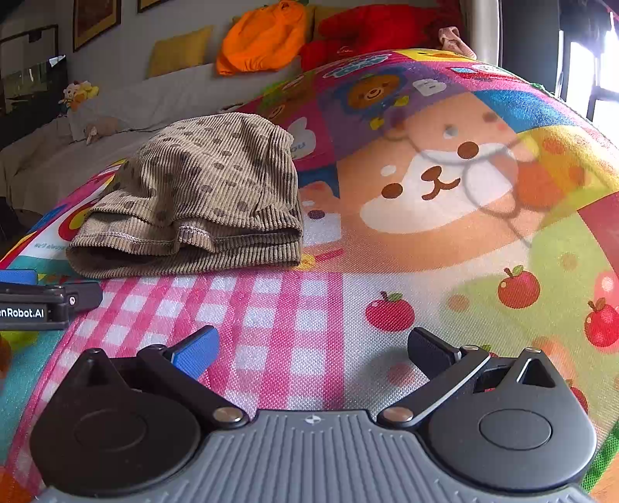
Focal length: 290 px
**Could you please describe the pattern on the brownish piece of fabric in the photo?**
It has a ribbed, striped texture with darker spots scattered over it.

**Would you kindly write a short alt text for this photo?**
A robot gripper faces a folded brown cloth lying on a brightly coloured cartoon-print surface.

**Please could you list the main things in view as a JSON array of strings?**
["robot gripper", "folded brown fabric", "colourful cartoon mat", "orange bundle", "red fabric", "yellow cushion", "covered sofa", "picture frames"]

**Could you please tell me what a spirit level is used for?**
A spirit level is used to check whether a surface is perfectly horizontal or vertical.

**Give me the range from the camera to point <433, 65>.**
340 mm

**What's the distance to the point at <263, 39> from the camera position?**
863 mm

